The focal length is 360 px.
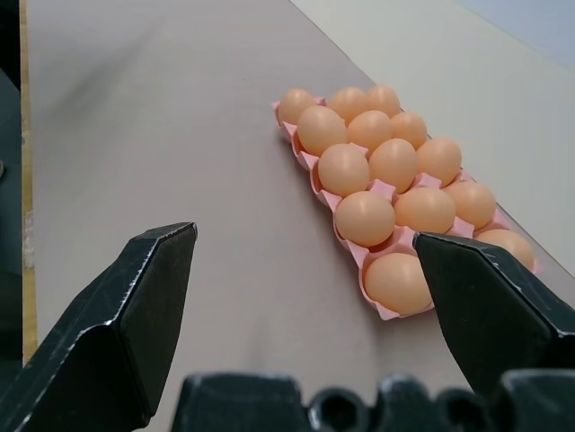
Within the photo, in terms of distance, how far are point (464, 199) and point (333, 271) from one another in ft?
0.369

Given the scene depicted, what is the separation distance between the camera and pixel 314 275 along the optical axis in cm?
25.2

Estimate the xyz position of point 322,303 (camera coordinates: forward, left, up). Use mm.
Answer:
(237, -26, -59)

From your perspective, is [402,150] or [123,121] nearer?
[402,150]

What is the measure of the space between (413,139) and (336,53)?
25.5 centimetres

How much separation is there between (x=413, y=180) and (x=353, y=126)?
70 mm

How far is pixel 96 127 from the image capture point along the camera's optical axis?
1.075ft

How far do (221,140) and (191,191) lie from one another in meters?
0.073

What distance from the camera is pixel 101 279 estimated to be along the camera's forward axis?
6.5 centimetres

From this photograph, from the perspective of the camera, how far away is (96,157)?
302 millimetres

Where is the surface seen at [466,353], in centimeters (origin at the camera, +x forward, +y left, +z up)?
(7.7, -4.0, -3.0)

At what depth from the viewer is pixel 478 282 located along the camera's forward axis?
7.3 cm

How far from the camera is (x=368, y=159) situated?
301 mm

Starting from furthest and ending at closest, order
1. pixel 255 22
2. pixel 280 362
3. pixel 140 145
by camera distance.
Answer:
pixel 255 22 → pixel 140 145 → pixel 280 362

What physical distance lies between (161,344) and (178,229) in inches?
1.11

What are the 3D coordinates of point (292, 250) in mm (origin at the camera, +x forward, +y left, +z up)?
(264, -7, -26)

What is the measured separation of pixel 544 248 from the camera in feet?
0.963

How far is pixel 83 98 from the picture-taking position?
0.356 metres

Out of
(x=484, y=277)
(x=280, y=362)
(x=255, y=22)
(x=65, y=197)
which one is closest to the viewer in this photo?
(x=484, y=277)

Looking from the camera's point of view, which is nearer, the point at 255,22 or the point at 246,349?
the point at 246,349

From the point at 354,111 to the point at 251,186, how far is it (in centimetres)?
12.3

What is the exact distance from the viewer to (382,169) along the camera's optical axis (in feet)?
0.919

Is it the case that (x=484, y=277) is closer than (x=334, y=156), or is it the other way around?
(x=484, y=277)
